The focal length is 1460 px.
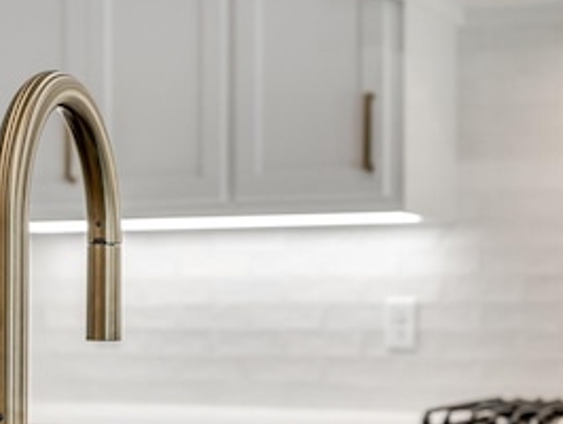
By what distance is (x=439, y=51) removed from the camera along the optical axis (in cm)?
332

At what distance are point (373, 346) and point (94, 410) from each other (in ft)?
2.37

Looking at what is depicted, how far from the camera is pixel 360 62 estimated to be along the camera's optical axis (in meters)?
3.14

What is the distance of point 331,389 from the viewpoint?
354cm

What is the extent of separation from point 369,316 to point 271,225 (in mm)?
320

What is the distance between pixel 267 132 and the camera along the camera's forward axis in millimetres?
3245

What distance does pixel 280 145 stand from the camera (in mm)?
3230

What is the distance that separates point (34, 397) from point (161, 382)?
432mm

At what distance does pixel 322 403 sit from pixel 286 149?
0.69 metres

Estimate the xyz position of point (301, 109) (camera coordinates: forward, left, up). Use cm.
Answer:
(321, -4, 22)

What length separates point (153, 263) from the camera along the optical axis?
3.78 meters

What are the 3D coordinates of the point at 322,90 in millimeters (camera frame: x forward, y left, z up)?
(3191, -90, 263)

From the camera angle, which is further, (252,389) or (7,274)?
(252,389)

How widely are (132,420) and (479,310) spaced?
0.84 metres

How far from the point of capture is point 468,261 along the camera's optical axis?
3396mm

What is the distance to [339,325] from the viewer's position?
354cm

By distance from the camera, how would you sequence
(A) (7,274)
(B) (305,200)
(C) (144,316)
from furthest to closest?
(C) (144,316), (B) (305,200), (A) (7,274)

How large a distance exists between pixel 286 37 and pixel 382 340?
0.76m

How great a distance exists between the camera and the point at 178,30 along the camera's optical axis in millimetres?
3385

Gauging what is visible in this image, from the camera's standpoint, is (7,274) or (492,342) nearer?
(7,274)

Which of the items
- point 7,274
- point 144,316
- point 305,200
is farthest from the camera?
point 144,316

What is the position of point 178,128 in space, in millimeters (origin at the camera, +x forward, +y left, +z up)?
(3363, 233, 189)
